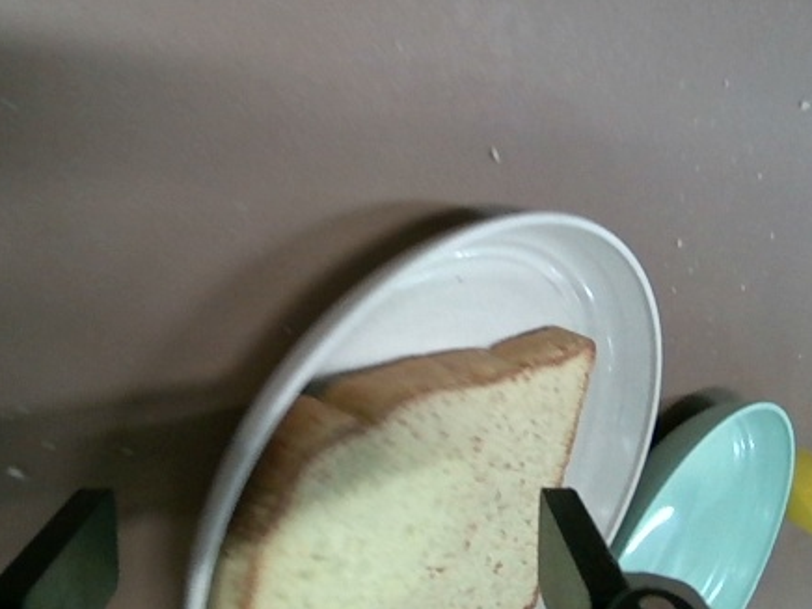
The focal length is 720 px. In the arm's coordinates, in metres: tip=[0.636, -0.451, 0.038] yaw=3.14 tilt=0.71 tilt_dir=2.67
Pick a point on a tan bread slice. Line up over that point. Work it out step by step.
Tan bread slice: at (382, 541)
Spot straight below the gripper: (278, 452)
Offset right in the image ≈ 0.032 m
Offset up in the image ≈ -0.049 m
Image right, in the arm's axes = (cos(yaw), sin(yaw)) = (cos(3.14), sin(3.14)) = (-1.000, 0.002)
Image up, in the arm's axes = (-sin(yaw), cos(yaw)) = (-0.002, -1.000)
Move = offset right * image right + offset up * image up = 0.032 * (-1.000, 0.002) + (-0.049) * (-0.002, -1.000) = (-0.032, 0.049) m
New position = tip + move = (0.636, -0.451) + (-0.032, 0.049) = (0.604, -0.402) m
Distance to move = sqrt((-0.032)^2 + 0.049^2) = 0.059 m
Lined up already (within 0.02 m)? 0.059 >= 0.02, so no
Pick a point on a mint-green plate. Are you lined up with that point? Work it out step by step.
Mint-green plate: at (701, 522)
Spot straight below the gripper: (278, 452)
Offset right in the image ≈ 0.273 m
Offset up in the image ≈ -0.198 m
Image right, in the arm's axes = (cos(yaw), sin(yaw)) = (cos(3.14), sin(3.14)) = (-1.000, 0.002)
Image up, in the arm's axes = (-sin(yaw), cos(yaw)) = (-0.002, -1.000)
Move = offset right * image right + offset up * image up = 0.273 * (-1.000, 0.002) + (-0.198) * (-0.002, -1.000) = (-0.273, 0.199) m
New position = tip + move = (0.636, -0.451) + (-0.273, 0.199) = (0.363, -0.252) m
Distance to move = sqrt((-0.273)^2 + 0.199^2) = 0.338 m
Lined up (within 0.02 m)? 0.338 >= 0.02, so no
